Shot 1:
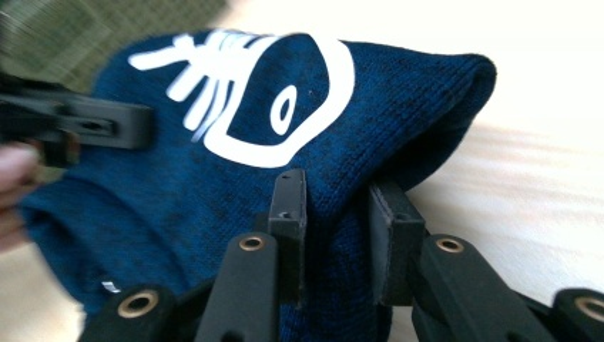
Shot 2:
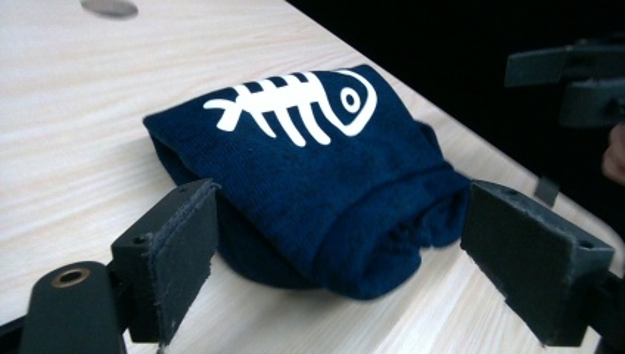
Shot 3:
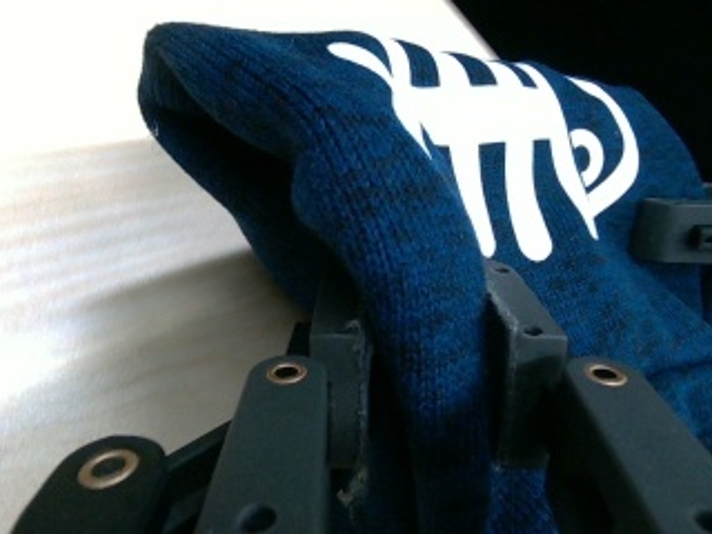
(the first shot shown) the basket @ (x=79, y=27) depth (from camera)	30 cm
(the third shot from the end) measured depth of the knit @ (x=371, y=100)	9 cm
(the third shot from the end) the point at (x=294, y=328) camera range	8 cm
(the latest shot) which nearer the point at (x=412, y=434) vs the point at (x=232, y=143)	the point at (x=412, y=434)
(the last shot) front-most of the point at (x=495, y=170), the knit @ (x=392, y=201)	the knit @ (x=392, y=201)
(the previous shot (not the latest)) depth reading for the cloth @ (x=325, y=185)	18 cm
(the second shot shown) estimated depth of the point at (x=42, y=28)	27 cm
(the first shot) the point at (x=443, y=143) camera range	10 cm
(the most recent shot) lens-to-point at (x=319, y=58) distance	9 cm
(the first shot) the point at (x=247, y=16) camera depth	36 cm
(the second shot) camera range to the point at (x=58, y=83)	23 cm
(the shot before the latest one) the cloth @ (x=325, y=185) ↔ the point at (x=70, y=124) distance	18 cm
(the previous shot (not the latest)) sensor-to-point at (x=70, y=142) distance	20 cm
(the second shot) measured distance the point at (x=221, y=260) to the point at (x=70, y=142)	13 cm
